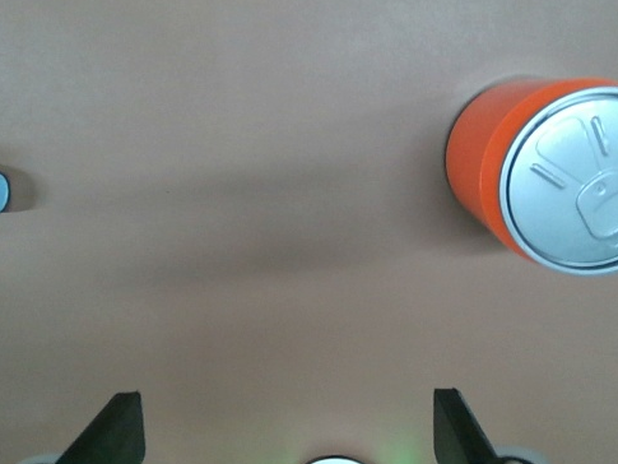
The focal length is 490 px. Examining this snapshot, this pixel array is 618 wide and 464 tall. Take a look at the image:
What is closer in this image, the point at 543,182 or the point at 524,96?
the point at 543,182

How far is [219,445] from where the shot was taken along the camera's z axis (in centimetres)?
76.7

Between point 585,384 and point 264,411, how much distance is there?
46.0 centimetres

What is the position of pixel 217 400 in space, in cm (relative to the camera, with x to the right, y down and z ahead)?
(-13.6, 25.1, 74.5)

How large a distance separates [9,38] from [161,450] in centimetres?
62.3

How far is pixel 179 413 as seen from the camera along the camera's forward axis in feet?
2.485

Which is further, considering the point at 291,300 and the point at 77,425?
the point at 77,425

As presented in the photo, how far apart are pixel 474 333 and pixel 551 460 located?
0.241m

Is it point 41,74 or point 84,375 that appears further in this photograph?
point 84,375

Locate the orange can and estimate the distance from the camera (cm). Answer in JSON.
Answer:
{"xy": [574, 177], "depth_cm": 40.8}

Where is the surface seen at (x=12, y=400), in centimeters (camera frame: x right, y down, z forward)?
(-46.1, 26.2, 77.9)

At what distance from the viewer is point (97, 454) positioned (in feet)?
0.399

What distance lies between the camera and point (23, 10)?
60.4 centimetres

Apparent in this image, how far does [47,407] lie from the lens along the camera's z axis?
30.57 inches

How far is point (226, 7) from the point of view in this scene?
0.581 m

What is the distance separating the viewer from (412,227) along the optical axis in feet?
2.099

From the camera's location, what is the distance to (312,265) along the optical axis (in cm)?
66.8

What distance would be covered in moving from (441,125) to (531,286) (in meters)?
0.248
